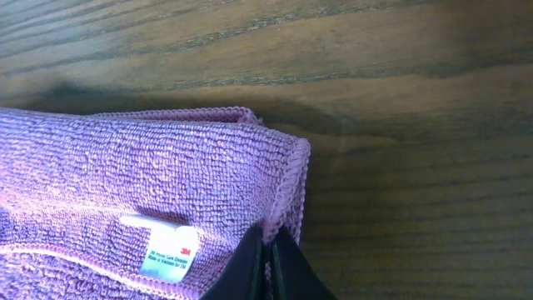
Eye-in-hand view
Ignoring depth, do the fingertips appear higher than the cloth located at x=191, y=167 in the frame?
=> no
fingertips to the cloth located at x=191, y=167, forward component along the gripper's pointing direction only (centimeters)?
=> 1.5 centimetres
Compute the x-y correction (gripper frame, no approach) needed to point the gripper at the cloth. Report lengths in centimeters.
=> 2.6 centimetres left, 2.4 centimetres up
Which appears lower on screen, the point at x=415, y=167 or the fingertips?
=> the fingertips
